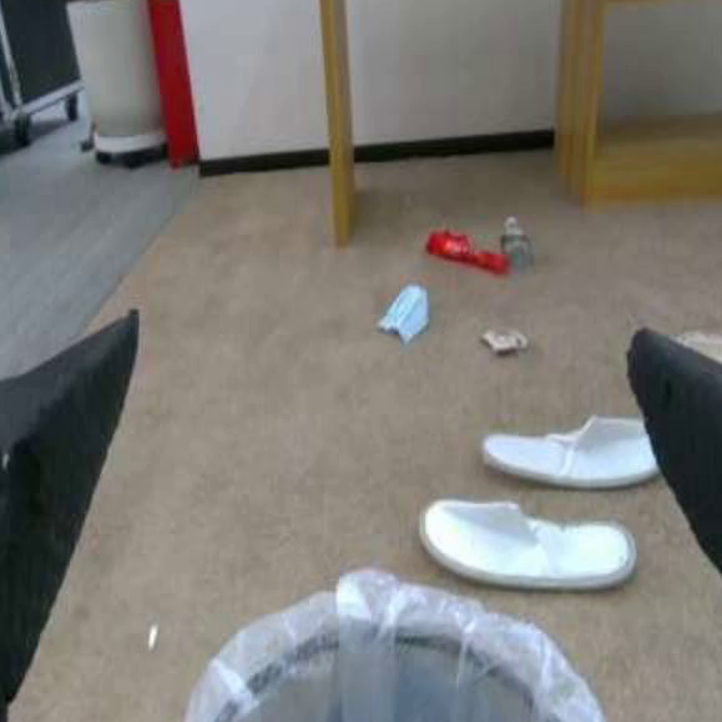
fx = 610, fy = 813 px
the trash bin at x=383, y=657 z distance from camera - 37.8 cm
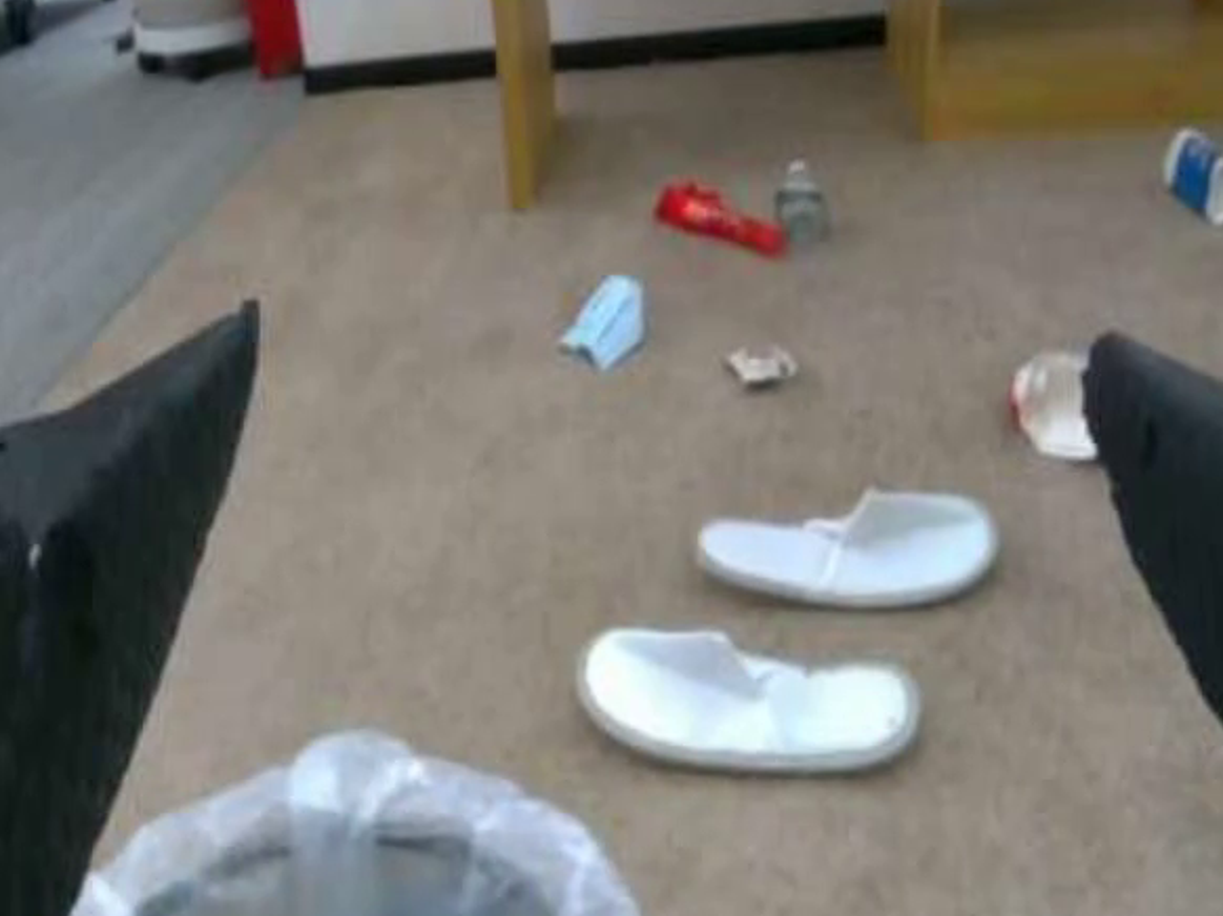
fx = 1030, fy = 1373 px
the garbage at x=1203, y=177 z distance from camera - 134.5 cm
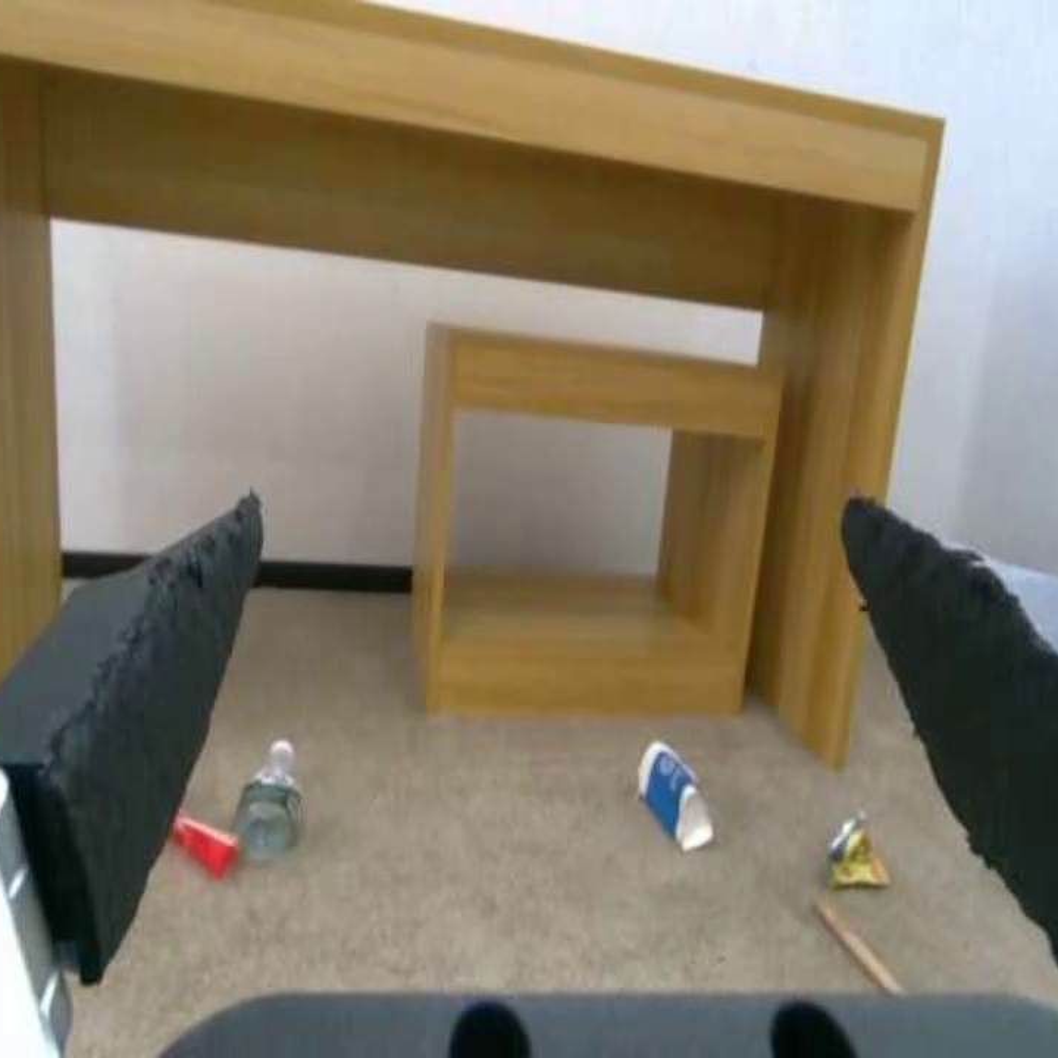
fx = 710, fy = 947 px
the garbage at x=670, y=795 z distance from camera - 95.8 cm
